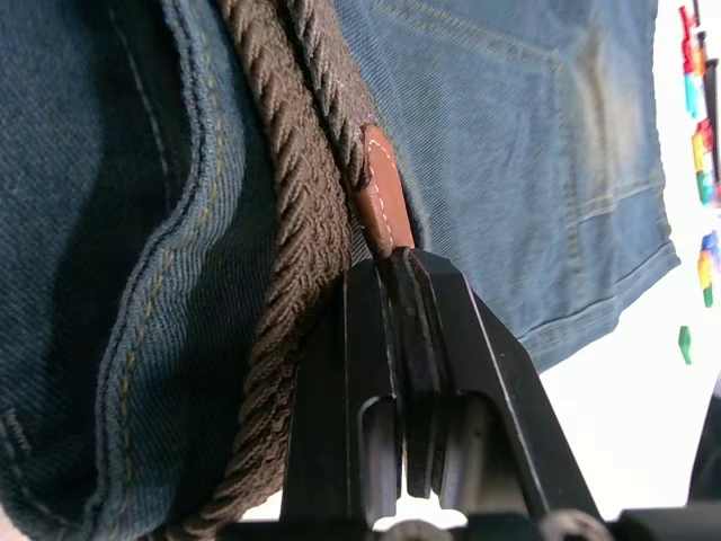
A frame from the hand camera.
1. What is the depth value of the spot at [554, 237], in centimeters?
25.2 centimeters.
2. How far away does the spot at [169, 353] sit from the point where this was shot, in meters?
0.073 meters.
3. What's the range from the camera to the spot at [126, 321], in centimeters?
7.0 centimeters.
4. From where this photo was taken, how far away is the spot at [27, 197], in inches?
3.0 inches.
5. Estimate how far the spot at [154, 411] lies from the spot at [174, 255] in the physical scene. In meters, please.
0.026 meters.
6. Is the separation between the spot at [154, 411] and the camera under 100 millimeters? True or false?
True.
